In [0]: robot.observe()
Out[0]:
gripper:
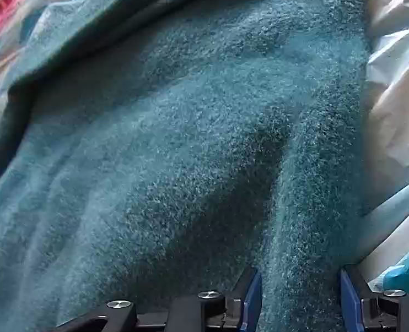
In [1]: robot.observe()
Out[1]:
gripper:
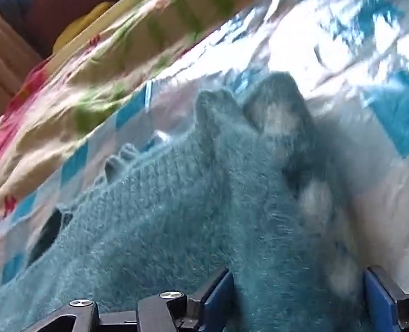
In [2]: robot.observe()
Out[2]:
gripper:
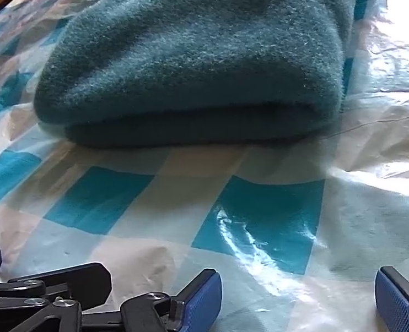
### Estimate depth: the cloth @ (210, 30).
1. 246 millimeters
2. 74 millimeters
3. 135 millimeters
1.

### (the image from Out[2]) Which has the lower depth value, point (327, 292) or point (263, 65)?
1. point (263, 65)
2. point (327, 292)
2.

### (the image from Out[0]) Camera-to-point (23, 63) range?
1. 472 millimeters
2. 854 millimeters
1.

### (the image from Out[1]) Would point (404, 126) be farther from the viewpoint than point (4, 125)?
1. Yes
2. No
2.

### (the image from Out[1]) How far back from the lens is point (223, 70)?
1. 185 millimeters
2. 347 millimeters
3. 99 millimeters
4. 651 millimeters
2.

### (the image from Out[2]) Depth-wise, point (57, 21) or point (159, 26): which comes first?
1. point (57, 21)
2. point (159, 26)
2.

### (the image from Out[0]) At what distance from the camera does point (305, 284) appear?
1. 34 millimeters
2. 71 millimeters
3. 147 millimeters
3.

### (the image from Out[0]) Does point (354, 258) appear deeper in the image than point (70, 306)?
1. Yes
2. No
2.

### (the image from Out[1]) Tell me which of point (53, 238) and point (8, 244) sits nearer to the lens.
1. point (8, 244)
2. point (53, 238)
2.

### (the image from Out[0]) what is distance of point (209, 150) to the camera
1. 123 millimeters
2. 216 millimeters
2.

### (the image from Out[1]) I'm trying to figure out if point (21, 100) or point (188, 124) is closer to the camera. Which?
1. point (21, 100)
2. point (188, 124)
2.

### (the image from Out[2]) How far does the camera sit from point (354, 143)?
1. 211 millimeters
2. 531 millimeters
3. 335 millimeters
1.

